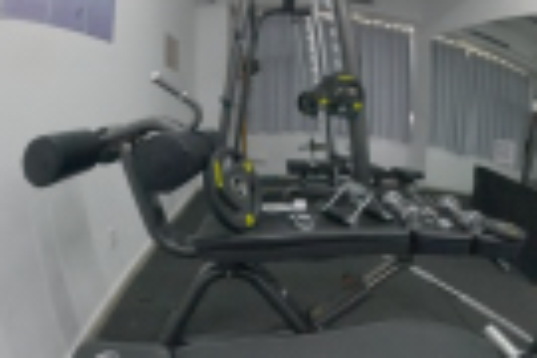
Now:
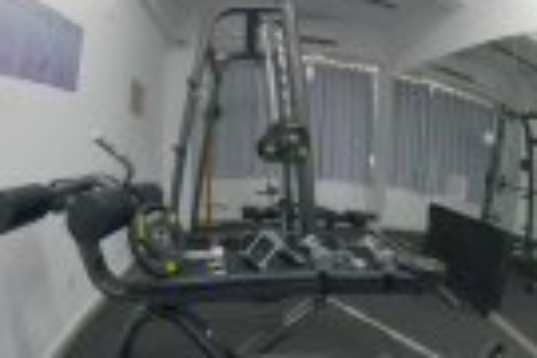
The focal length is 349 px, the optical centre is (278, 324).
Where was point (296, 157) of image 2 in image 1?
[349, 111]
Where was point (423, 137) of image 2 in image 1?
[462, 98]
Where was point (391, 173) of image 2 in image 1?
[431, 132]
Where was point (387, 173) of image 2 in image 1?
[427, 132]
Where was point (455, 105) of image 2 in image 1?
[492, 70]
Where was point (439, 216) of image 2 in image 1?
[485, 180]
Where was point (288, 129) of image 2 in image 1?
[341, 82]
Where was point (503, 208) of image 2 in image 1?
out of view
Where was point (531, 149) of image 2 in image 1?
out of view
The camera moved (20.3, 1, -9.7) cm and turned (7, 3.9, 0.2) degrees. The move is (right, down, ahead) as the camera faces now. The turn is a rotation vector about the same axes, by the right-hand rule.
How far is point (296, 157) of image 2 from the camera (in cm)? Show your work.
Same point in image 1: (349, 111)
Lens distortion: too large to triangulate
Estimated depth ≈ 220.9 cm
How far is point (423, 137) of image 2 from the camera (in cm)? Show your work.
Same point in image 1: (462, 98)
Lens distortion: too large to triangulate
Estimated depth ≈ 420.1 cm
